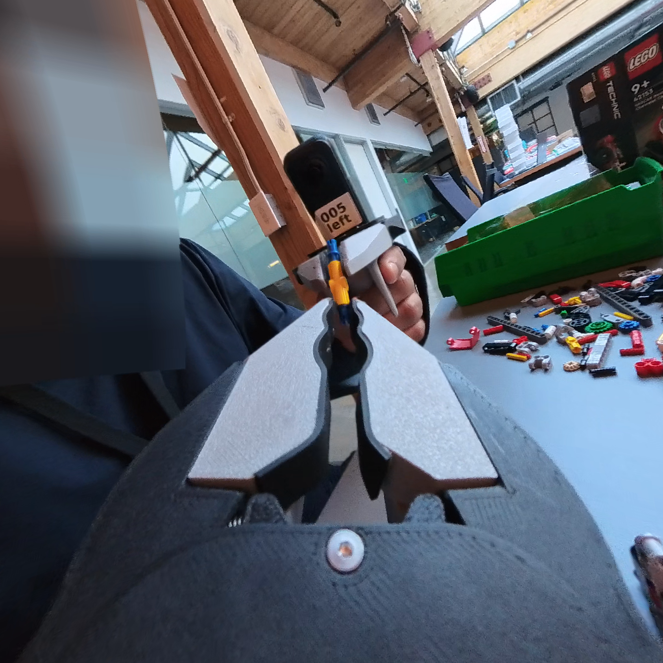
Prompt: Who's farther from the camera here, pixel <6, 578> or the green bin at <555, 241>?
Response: green bin at <555, 241>

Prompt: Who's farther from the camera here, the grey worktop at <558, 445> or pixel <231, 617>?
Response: grey worktop at <558, 445>

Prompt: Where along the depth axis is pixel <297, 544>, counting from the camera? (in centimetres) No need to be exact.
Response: 5

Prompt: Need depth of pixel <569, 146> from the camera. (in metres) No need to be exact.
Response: 2.58

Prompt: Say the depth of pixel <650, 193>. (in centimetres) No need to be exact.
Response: 35

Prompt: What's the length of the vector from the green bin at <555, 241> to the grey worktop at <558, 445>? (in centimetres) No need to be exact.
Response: 33

